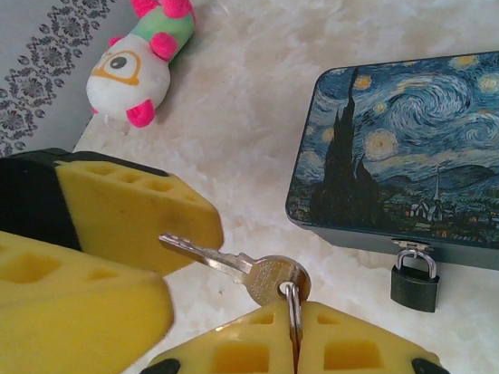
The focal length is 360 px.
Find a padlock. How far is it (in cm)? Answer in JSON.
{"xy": [413, 286], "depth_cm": 24.1}
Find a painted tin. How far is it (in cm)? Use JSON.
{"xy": [449, 153], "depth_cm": 21.5}
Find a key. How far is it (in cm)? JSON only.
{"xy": [264, 275], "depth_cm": 9.3}
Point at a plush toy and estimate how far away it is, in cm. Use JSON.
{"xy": [128, 85], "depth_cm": 44.0}
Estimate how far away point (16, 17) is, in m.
0.523
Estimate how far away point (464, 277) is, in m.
0.253
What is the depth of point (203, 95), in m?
0.466
